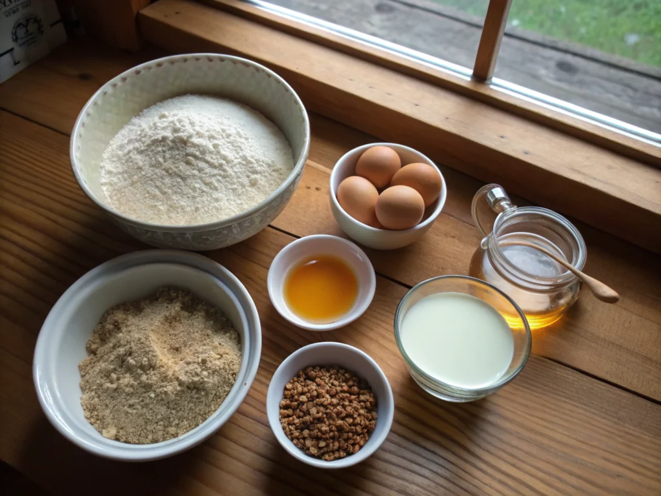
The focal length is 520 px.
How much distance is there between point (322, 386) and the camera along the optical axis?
658mm

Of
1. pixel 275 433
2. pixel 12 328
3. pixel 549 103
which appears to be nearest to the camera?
pixel 275 433

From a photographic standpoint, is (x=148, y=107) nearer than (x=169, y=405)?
No

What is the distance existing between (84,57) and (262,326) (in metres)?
0.70

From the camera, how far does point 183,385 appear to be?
630 millimetres

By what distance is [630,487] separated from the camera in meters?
0.64

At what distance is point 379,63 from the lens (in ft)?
3.11

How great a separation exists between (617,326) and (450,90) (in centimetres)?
46

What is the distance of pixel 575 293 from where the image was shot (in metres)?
0.74

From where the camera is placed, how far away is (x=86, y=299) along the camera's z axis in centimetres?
67

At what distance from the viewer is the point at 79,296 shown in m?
0.67

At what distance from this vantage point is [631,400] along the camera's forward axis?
2.27 ft

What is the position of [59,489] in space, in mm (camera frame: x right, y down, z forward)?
(-324, 289, 627)

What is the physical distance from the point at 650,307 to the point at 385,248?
395 millimetres

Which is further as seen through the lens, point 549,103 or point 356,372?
point 549,103

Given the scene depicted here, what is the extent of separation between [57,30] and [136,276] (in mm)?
635

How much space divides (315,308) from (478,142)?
0.37 m

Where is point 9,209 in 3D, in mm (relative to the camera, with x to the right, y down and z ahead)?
(-515, -62, 841)

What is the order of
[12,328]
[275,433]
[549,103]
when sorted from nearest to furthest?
[275,433] < [12,328] < [549,103]

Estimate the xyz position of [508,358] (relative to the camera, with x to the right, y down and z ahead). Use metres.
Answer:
(0.23, 0.14, 0.66)

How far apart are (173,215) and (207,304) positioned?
0.42 feet

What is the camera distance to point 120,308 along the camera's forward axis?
705 mm
